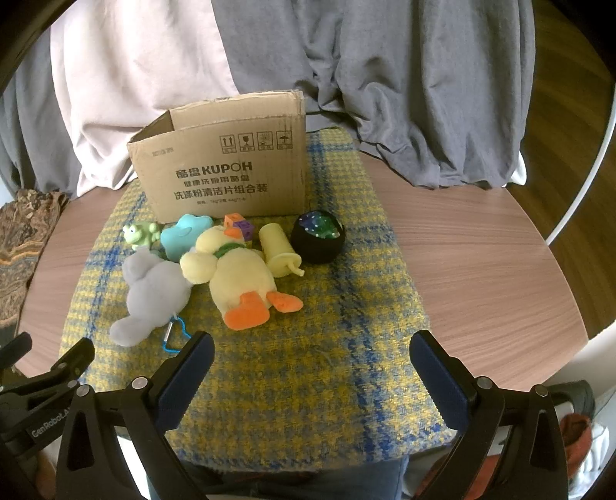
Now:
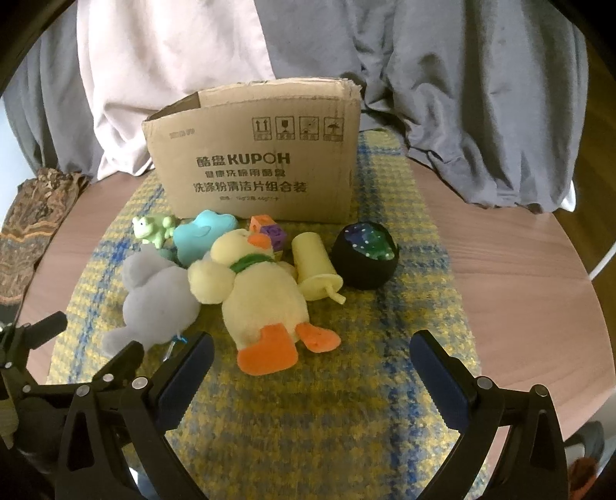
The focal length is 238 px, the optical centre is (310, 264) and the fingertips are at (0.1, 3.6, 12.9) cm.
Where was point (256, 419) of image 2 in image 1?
[244, 375]
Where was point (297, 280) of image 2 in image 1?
[265, 260]
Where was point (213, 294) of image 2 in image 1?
[202, 275]
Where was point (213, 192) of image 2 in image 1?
[191, 199]
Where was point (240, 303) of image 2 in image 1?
[223, 279]
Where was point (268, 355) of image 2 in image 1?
[246, 314]
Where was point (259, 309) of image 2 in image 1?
[238, 281]
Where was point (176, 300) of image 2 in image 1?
[172, 286]
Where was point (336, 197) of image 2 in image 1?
[292, 194]
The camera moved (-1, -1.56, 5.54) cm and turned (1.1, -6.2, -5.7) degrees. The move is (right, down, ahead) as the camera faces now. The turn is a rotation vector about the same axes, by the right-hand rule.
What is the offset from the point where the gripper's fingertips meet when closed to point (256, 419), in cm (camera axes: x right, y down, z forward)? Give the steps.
In image 1: (244, 375)
Lens distortion: too large to triangulate
Depth by eye ≈ 15.2 cm
Right of the camera ≈ -4.2 cm
Down from the camera ≈ 12.0 cm
From the fingertips = (right, down, depth) − fingertips = (-4.2, 12.0, 15.2) − (0.1, 3.6, 12.9) = (-4.3, 8.4, 2.3) cm
Between the fingers? no
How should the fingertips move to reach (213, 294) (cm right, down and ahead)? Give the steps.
In image 1: (202, 275)
Lens distortion: too large to triangulate
Depth by eye ≈ 15.5 cm
Right of the camera ≈ -6.8 cm
Down from the camera ≈ 2.1 cm
From the fingertips = (right, down, depth) − fingertips = (-6.8, 2.1, 15.5) − (0.1, 3.6, 12.9) = (-6.9, -1.5, 2.6) cm
Between the fingers? no
